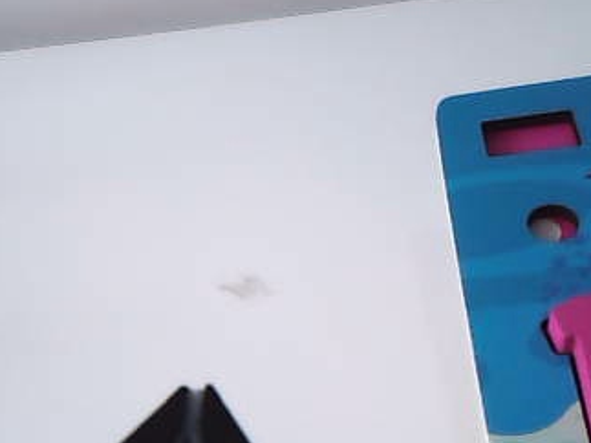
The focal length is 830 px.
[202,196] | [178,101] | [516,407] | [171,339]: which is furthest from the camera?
[178,101]

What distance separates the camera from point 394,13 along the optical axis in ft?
1.671

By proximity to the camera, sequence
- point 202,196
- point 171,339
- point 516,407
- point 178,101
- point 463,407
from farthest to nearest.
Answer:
point 178,101 → point 202,196 → point 171,339 → point 463,407 → point 516,407

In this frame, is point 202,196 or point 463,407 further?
point 202,196

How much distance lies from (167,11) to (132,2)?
2.2 centimetres

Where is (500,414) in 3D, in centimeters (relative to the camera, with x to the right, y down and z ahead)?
(4.7, 4.4, 19.1)

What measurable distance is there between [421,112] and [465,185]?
0.564 ft

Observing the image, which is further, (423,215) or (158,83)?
(158,83)

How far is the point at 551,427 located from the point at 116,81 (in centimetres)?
35.8

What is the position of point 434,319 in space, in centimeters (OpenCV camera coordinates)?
(4.6, 3.3, 27.8)

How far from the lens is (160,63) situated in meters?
0.497

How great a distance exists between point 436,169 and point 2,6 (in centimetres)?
32.1

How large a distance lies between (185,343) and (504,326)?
0.397 feet

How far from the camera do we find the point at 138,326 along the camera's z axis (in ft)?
0.972

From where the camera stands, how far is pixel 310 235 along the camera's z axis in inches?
12.89

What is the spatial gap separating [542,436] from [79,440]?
0.469 feet

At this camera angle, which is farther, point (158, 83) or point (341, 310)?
point (158, 83)

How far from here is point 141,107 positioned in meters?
0.450

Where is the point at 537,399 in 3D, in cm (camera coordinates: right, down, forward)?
(5.5, 4.1, 19.2)

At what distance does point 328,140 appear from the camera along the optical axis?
39.0 cm

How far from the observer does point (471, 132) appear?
24.5 cm

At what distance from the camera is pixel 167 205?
0.362m

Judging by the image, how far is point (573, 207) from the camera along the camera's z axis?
0.224 meters
